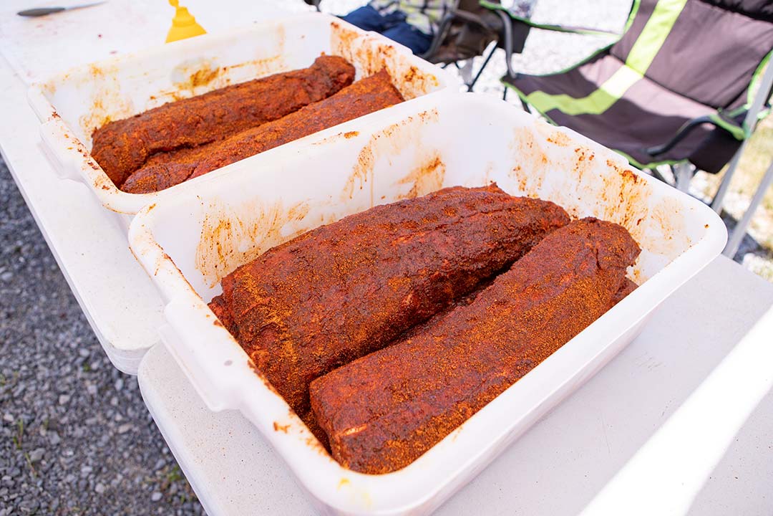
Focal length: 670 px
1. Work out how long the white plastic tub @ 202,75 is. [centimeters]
48.0 centimeters
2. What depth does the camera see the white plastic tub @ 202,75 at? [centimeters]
83.1 centimeters
